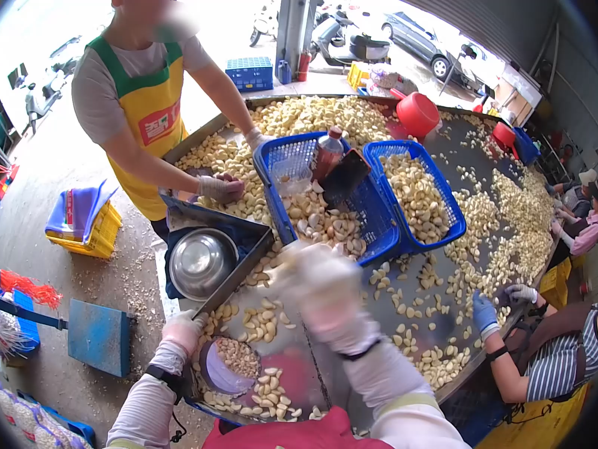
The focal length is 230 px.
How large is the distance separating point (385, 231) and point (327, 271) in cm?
26.7

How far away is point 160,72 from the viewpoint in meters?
0.377

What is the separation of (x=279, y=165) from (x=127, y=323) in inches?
52.68

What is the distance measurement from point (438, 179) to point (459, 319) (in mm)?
437

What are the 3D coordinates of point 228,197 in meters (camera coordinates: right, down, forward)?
(-0.197, -0.076, 0.616)

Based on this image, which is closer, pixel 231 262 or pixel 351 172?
pixel 231 262

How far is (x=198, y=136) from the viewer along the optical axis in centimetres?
72.5

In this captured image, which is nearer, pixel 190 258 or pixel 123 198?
pixel 190 258

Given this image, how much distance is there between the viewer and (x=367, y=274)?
1.948 ft

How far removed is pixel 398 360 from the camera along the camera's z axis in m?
0.292

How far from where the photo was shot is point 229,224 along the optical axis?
55.2 cm

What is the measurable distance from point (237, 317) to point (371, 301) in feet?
1.122

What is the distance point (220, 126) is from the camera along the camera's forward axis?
0.790 meters

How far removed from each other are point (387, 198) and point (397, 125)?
0.689m

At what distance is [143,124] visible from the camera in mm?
451

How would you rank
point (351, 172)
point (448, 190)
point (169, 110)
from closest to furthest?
point (169, 110), point (448, 190), point (351, 172)

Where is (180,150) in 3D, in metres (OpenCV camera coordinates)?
(-0.409, -0.256, 0.686)

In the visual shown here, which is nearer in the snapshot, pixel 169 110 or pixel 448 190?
pixel 169 110

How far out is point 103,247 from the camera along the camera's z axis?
1.108 meters

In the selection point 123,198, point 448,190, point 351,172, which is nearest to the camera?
point 448,190

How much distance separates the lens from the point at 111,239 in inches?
48.19

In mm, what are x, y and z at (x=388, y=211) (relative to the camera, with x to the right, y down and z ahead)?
(198, -27, 480)

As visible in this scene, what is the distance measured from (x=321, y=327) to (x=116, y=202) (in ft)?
6.213
